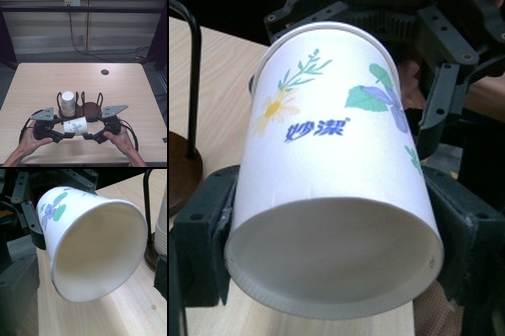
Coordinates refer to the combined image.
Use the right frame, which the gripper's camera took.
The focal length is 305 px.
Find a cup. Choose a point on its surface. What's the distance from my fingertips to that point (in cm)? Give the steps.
Where the fingertips would meet: pixel (322, 188), depth ~ 11.4 cm
Cup: pixel (329, 174), depth ~ 6.2 cm
Ahead = object depth - fingertip depth = 6.2 - 11.4 = -5.2 cm
Right of the fingertips ~ -0.3 cm
Down from the fingertips ~ -0.6 cm
Total distance = sqrt(ahead**2 + right**2 + down**2) = sqrt((-5.2)**2 + (-0.3)**2 + (-0.6)**2) = 5.2 cm
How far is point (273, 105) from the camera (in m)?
0.084
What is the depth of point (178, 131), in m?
0.298
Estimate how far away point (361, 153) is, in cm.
6.6
